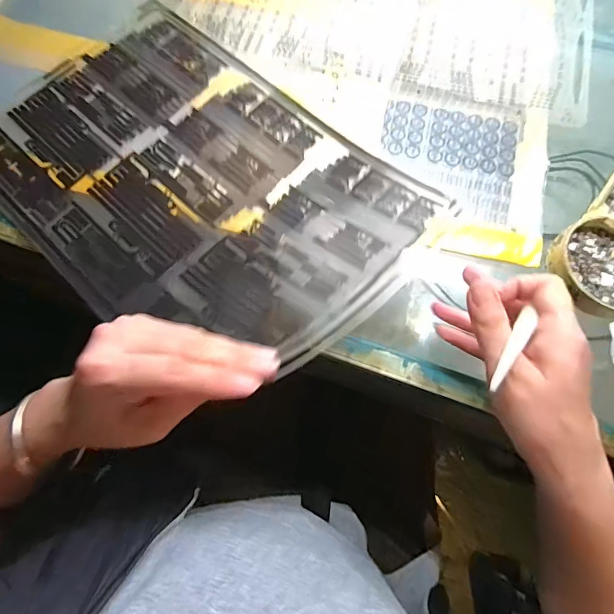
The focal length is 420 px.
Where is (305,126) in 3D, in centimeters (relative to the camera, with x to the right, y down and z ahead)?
(-0.2, -18.2, 40.5)

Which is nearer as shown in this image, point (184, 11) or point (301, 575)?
point (301, 575)

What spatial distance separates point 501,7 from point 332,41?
0.197m

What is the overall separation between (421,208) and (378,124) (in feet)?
0.376

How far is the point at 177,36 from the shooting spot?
0.431 metres

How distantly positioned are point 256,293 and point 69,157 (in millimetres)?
242

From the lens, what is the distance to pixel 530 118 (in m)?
0.418

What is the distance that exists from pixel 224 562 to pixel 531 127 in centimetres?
45.0

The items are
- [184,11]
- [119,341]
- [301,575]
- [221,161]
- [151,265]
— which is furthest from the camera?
[184,11]

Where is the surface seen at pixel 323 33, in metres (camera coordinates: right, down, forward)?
(0.017, -0.302, 0.442)

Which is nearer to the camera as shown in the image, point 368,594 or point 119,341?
point 119,341

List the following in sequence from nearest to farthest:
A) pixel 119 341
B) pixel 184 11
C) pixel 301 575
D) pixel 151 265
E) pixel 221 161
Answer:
1. pixel 119 341
2. pixel 301 575
3. pixel 151 265
4. pixel 221 161
5. pixel 184 11

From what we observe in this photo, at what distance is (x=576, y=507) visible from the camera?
0.255 m

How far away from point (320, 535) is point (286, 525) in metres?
0.027

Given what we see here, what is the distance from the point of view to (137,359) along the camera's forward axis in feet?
0.693

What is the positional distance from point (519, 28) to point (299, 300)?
1.334 ft

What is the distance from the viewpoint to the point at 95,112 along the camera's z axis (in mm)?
399

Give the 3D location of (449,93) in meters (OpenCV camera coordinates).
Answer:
(0.144, -0.220, 0.424)

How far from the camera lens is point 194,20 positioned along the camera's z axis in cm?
43.8

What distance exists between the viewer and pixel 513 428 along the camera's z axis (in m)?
0.266

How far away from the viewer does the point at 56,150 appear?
38.6 centimetres

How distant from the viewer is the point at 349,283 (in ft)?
1.047
